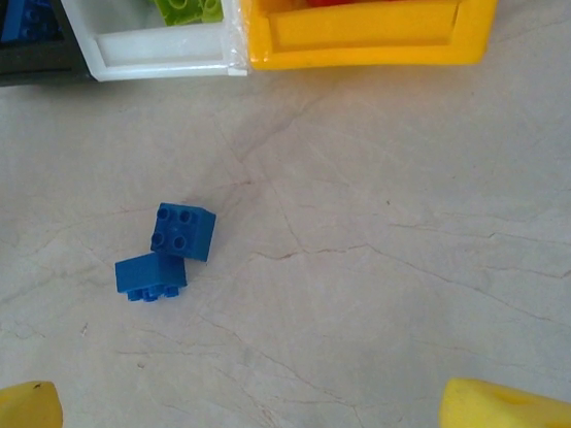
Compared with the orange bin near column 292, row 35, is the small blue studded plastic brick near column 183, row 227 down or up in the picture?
Down.
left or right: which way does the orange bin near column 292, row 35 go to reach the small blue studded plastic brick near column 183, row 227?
Left.
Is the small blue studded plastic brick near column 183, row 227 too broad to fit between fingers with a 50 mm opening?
Nope.
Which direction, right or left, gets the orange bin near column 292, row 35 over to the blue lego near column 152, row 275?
Left.
